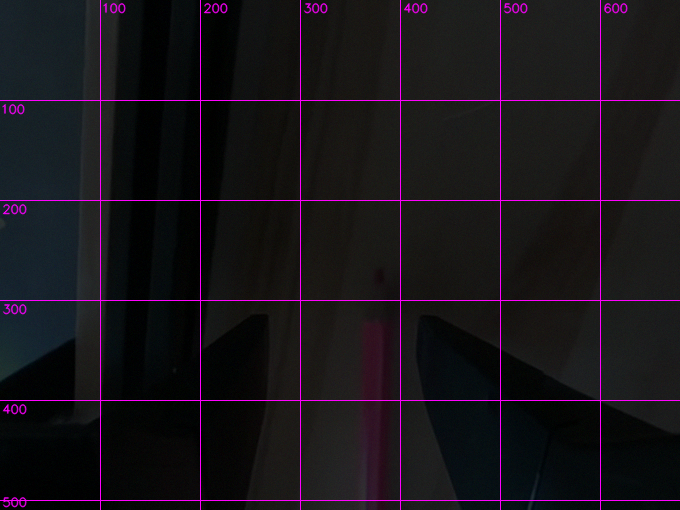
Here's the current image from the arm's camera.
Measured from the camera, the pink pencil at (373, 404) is 12.5 cm away.
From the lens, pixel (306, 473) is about 13.6 cm away.
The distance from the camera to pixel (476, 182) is 10.6 cm.
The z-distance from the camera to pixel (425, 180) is 10.9 cm.
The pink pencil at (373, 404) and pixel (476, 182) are 6.4 cm apart.
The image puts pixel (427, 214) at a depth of 11.1 cm.
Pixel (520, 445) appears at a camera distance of 6.6 cm.
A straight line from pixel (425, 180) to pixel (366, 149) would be 1.6 cm long.
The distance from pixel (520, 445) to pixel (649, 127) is 7.2 cm.
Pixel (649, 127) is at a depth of 9.7 cm.
